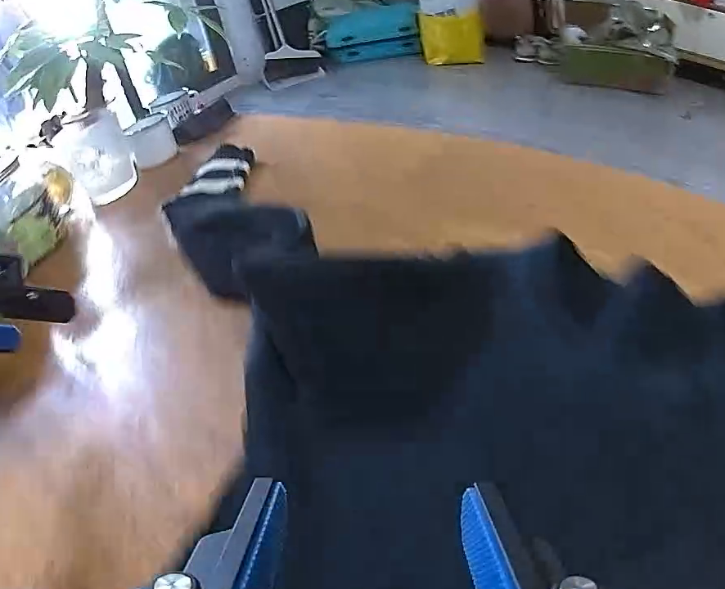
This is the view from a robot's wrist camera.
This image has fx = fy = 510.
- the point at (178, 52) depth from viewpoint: 238.3 centimetres
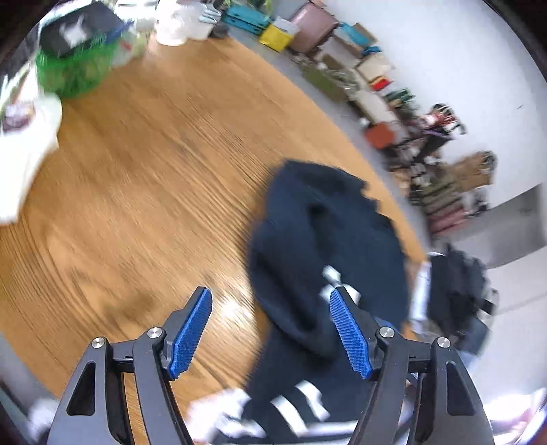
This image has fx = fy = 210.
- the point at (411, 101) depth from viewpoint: 154.3 centimetres
